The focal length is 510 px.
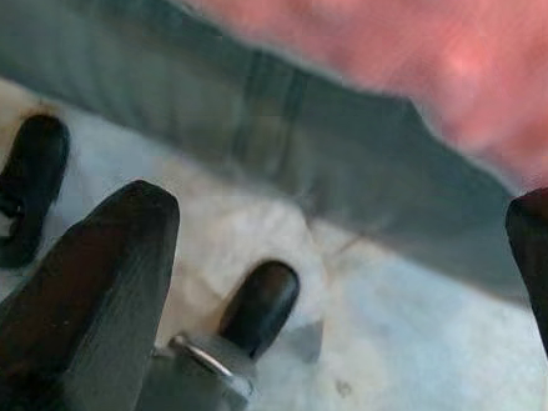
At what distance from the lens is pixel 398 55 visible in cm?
10.1

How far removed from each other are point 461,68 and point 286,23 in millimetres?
38

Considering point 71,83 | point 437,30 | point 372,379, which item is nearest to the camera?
point 437,30

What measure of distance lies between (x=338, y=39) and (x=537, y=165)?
0.181ft

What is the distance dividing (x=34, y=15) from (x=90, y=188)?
47.3 centimetres

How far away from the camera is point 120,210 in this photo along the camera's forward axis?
0.283 feet

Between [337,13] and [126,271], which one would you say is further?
[337,13]

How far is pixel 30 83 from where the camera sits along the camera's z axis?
23.3 centimetres

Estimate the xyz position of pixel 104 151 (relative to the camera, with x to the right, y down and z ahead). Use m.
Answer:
(-0.214, -0.069, 0.645)

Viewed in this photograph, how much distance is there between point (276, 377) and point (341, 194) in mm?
480

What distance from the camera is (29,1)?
19.4 centimetres

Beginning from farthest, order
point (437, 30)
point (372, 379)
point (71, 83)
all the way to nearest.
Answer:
point (372, 379), point (71, 83), point (437, 30)

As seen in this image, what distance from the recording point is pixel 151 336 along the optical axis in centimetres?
9.1

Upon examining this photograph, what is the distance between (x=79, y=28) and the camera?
195mm

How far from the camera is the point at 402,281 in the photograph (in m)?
0.62

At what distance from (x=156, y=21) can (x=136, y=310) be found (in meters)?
0.14

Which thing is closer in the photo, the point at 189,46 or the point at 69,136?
the point at 189,46

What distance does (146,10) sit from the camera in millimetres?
183

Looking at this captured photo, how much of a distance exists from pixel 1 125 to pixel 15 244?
6.10 inches

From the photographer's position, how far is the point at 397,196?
194mm

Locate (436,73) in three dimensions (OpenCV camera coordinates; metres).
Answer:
(0.033, -0.027, 0.100)

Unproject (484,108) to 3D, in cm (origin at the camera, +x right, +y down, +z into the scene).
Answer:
(4.5, -2.1, 10.4)

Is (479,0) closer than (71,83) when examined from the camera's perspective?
Yes
